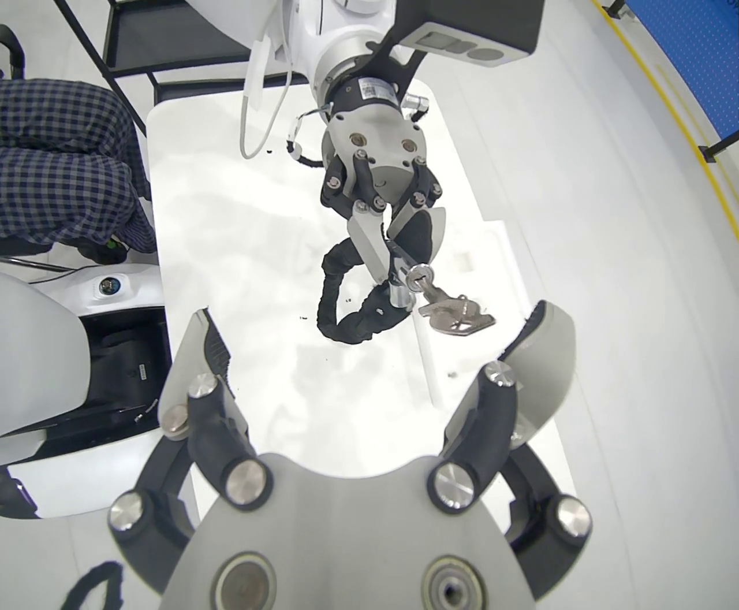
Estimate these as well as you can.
> Who is nearer to the camera, the point at 574,103 or the point at 388,380?
the point at 388,380
> Depth of the point at 239,317 from the viewer?
about 17.6 in
> Depth estimate for the point at 306,322, please.
about 18.2 in
